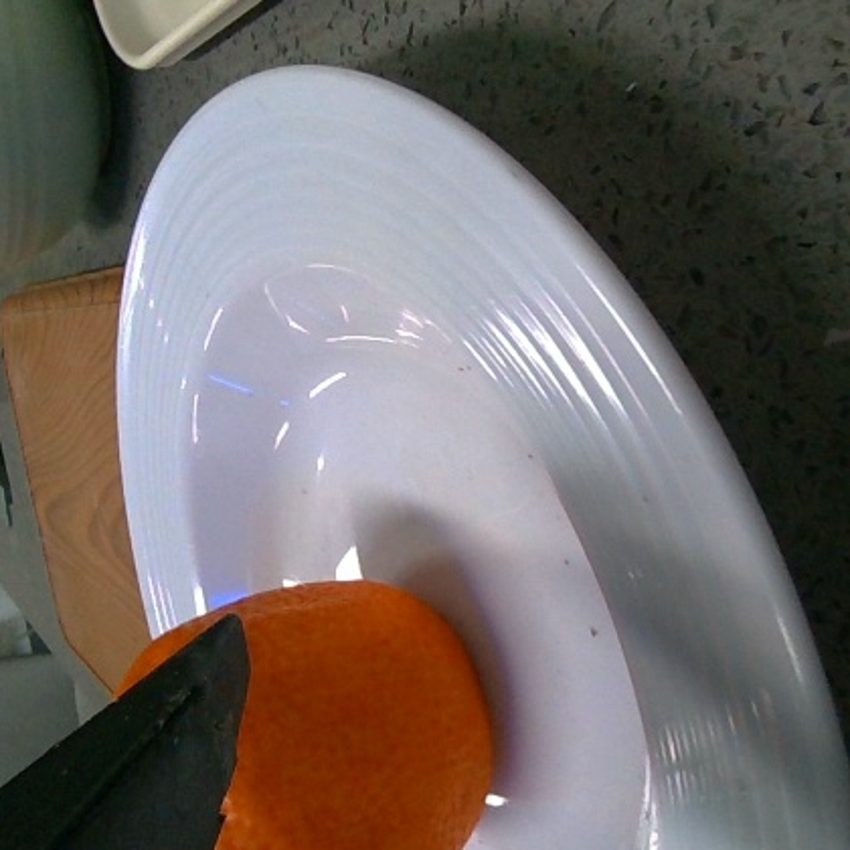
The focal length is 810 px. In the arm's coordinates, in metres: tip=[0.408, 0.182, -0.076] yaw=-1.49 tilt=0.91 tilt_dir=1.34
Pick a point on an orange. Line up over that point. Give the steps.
Orange: pixel (363, 749)
Going straight down, the gripper lands at: (710, 574)
Gap right in the image ~ -0.041 m
Gap up in the image ~ -0.038 m
Image right, in the arm's axes = (cos(yaw), sin(yaw)) = (cos(-1.49), sin(-1.49)) = (0.081, -0.997)
Image up, in the arm's axes = (-sin(yaw), cos(yaw)) = (0.997, 0.081)
Move = gap right * image right + gap up * image up = -0.041 * (0.081, -0.997) + (-0.038) * (0.997, 0.081) = (-0.041, 0.038) m
Goal = tip + move = (0.408, 0.182) + (-0.041, 0.038) = (0.367, 0.220) m
Length of the move = sqrt((-0.041)**2 + 0.038**2) = 0.056 m
Lined up already (within 0.02 m)? 0.056 >= 0.02, so no
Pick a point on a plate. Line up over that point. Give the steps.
Plate: pixel (395, 375)
Going straight down, the gripper lands at: (710, 574)
Gap right in the image ~ -0.073 m
Gap up in the image ~ 0.020 m
Image right, in the arm's axes = (cos(yaw), sin(yaw)) = (cos(-1.49), sin(-1.49)) = (0.081, -0.997)
Image up, in the arm's axes = (-sin(yaw), cos(yaw)) = (0.997, 0.081)
Move = gap right * image right + gap up * image up = -0.073 * (0.081, -0.997) + 0.020 * (0.997, 0.081) = (0.014, 0.074) m
Goal = tip + move = (0.408, 0.182) + (0.014, 0.074) = (0.422, 0.256) m
Length of the move = sqrt(0.014**2 + 0.074**2) = 0.075 m
Lined up already (within 0.02 m)? 0.075 >= 0.02, so no
